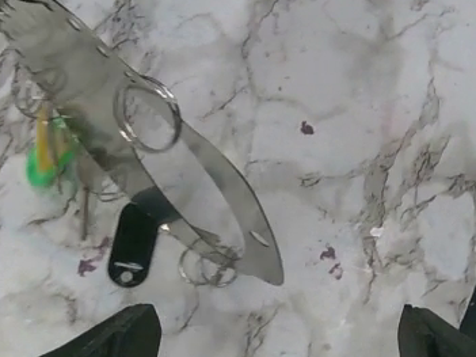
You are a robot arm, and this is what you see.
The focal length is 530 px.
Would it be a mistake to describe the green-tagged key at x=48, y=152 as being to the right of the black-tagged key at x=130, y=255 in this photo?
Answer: yes
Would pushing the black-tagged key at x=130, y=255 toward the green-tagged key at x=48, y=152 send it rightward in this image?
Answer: no
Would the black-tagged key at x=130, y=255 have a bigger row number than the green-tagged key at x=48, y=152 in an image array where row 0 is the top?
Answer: yes
